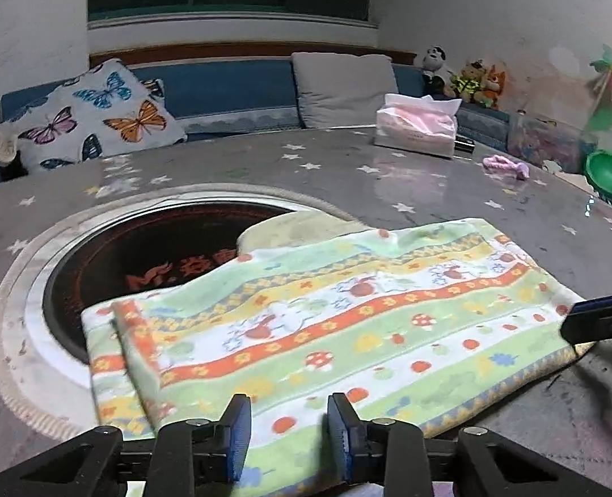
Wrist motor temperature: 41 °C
Prompt: From this vantage point, how far off is the surface at (521, 282)?
Response: 10.8 inches, roughly.

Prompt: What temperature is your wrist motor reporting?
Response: 41 °C

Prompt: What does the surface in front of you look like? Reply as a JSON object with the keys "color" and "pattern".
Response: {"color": "grey", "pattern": "white stars"}

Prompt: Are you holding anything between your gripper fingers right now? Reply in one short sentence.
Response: No, nothing appears to be held between my gripper fingers.

Prompt: Is it more than 20 inches from the camera to the folded cloth @ (342, 324)?
Response: No.

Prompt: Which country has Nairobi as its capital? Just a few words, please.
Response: Kenya

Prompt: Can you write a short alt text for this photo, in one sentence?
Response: A robot gripper faces a colorful striped cloth on a table, with cushions and soft toys in the background.

